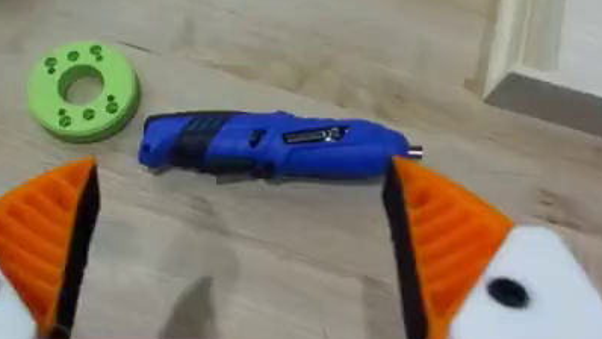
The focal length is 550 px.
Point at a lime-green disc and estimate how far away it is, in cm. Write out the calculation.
Position in the image: (86, 123)
Opposite edges: (47, 128), (121, 54)
Size in pixels = √((121 − 47)² + (128 − 54)²) = 105 px
Physical size ≈ 8.6 cm
Distance = focal length × physical size / size in pixels = 550 × 8.6 / 105 = 45.0 cm
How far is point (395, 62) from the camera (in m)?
0.489
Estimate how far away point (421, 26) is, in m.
0.505
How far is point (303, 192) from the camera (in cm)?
44.1
